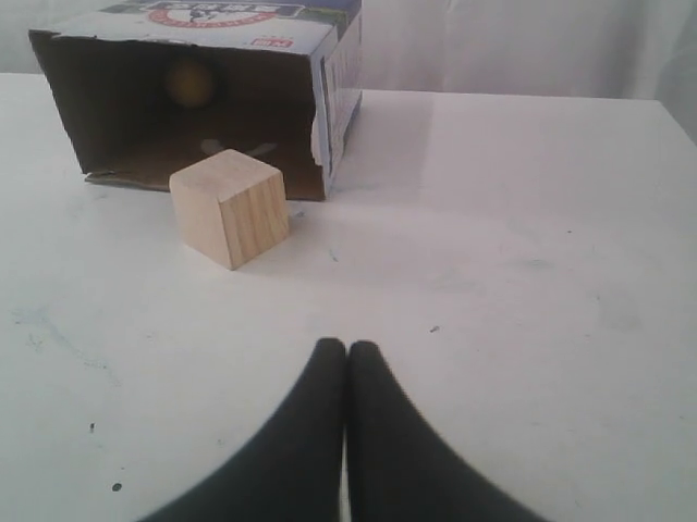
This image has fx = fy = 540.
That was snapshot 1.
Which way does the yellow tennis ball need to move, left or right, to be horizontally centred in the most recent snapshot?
Right.

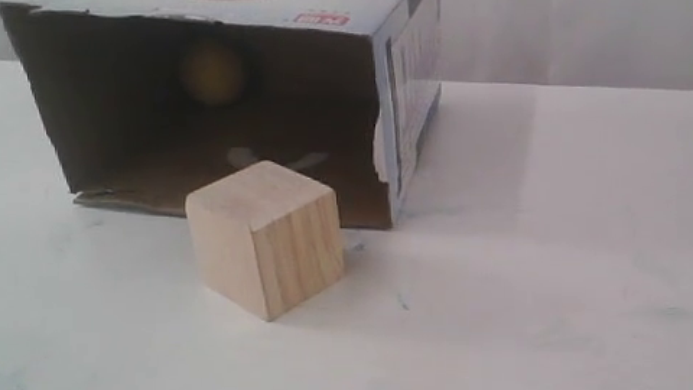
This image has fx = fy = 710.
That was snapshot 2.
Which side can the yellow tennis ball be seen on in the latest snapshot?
Left.

